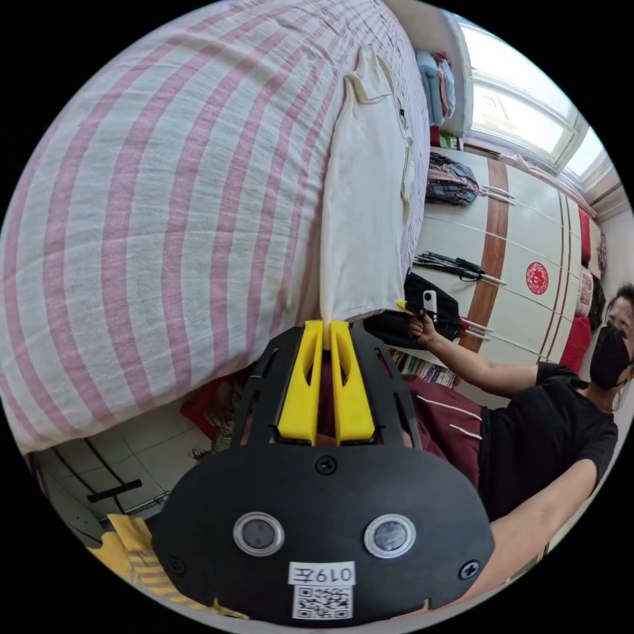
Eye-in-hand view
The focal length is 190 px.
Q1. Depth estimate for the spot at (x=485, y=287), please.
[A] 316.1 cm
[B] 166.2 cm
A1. B

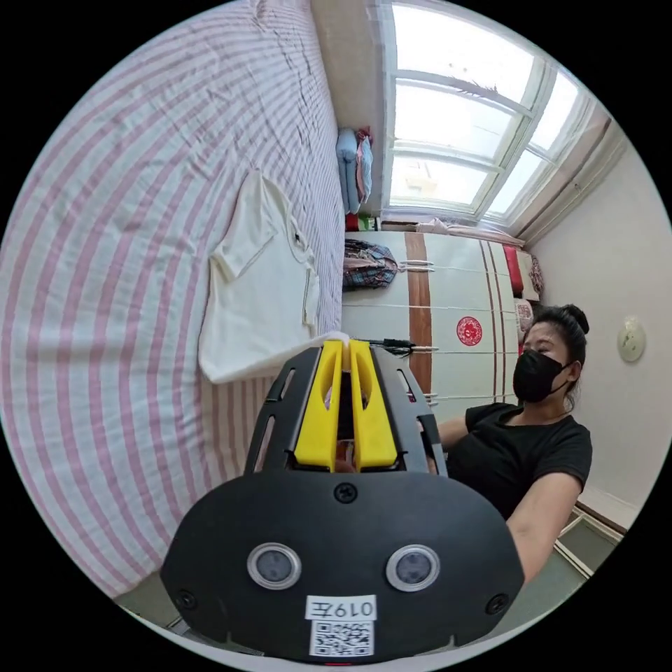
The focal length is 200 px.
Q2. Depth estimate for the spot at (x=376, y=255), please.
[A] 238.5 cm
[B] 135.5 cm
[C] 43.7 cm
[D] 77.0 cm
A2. A

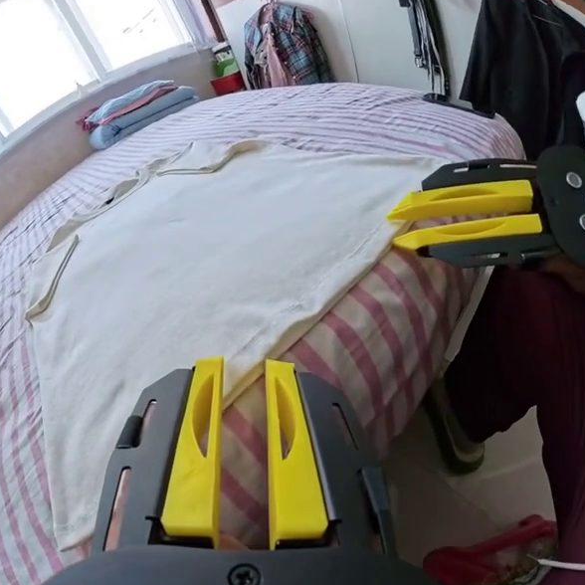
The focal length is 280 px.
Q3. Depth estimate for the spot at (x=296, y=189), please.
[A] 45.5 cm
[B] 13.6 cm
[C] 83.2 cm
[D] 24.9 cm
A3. A

